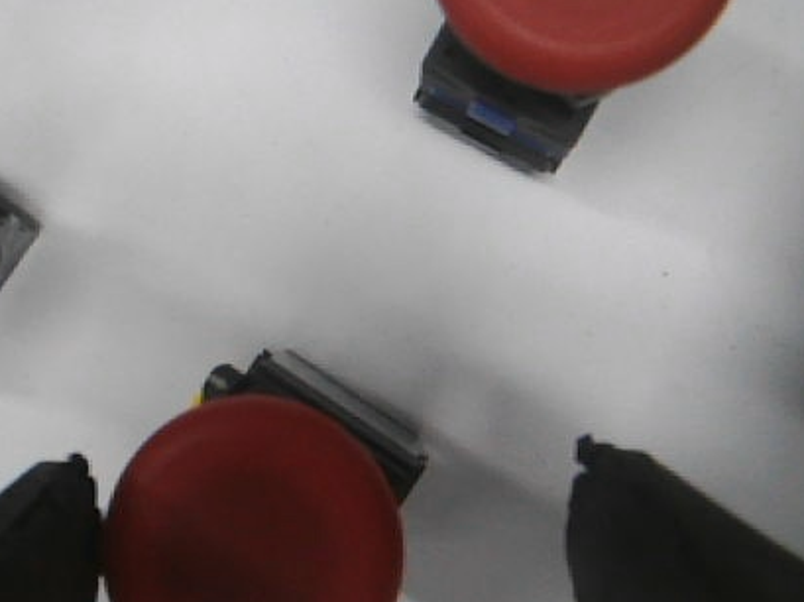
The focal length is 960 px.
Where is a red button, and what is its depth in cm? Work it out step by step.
Pixel: (252, 522)
Edge pixels: (105, 550), (402, 550)
Size in pixels = 402 − 105 = 297 px
Real size ≈ 3.8 cm
Depth = focal length × real size / size in pixels = 960 × 3.8 / 297 = 12.3 cm
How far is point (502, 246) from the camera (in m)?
0.192
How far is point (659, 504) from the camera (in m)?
0.101
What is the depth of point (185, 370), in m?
0.198
